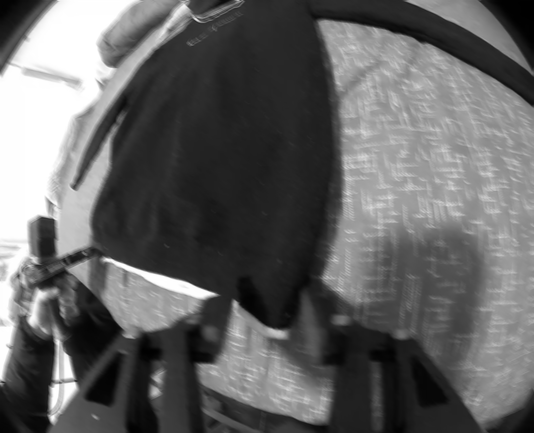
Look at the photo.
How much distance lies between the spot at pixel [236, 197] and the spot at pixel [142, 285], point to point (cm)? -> 16.2 cm.
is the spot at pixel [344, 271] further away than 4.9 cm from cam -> Yes.
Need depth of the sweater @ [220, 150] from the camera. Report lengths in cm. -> 16.5 cm.
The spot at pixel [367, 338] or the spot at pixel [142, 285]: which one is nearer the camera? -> The spot at pixel [367, 338].
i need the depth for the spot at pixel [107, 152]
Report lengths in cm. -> 34.6 cm.
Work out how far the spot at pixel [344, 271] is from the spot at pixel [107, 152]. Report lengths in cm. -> 52.0 cm.
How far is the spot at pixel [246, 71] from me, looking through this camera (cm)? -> 17.0 cm.
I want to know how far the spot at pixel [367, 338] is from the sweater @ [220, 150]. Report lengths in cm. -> 16.9 cm.
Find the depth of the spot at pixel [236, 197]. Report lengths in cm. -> 15.3 cm.
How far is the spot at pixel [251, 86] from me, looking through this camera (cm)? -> 16.5 cm.
